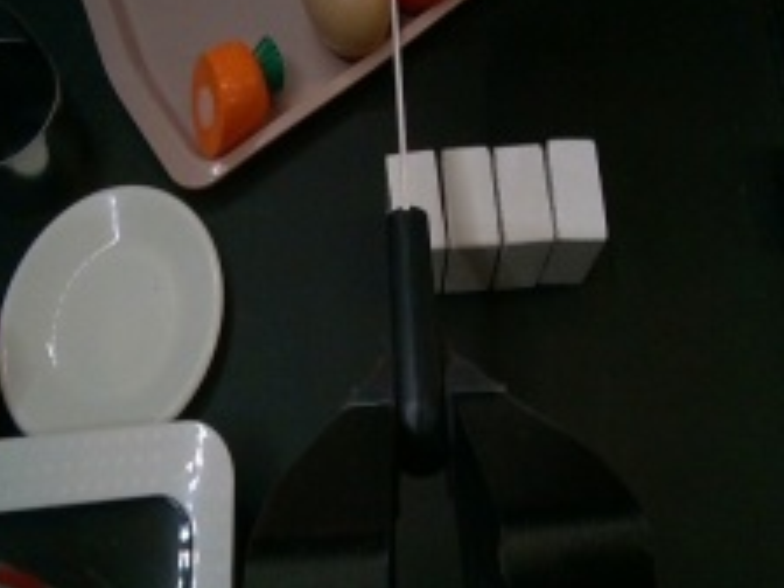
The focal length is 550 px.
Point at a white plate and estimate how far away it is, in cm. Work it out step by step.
Pixel: (110, 316)
Edges: (0, 318), (223, 296)
Apparent span = √((223 - 0)² + (318 - 296)²) = 224 px
Actual span ≈ 10.6 cm
Depth = focal length × actual span / apparent span = 550 × 10.6 / 224 = 26.0 cm
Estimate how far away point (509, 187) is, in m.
0.252
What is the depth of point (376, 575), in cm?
7.2
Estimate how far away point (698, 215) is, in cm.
28.7
